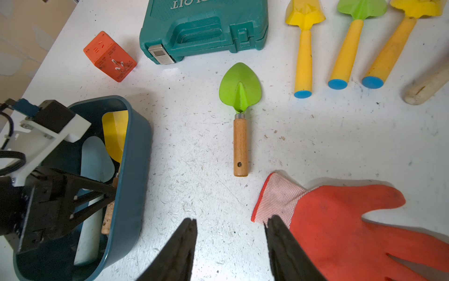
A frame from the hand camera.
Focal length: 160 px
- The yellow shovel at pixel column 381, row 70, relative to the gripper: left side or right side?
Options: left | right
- right
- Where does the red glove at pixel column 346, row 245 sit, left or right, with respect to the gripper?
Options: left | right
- right
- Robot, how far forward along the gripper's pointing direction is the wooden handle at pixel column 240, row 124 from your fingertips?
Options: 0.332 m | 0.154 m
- 0.154 m
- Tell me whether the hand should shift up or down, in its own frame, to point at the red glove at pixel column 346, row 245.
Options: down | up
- down
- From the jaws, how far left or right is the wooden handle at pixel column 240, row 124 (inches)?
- right by 0.7 in
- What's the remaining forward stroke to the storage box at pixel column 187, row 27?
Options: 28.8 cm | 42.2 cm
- 28.8 cm
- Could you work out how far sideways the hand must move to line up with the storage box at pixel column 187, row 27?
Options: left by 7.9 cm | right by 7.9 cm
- left by 7.9 cm
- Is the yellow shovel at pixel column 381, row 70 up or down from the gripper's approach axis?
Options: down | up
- up
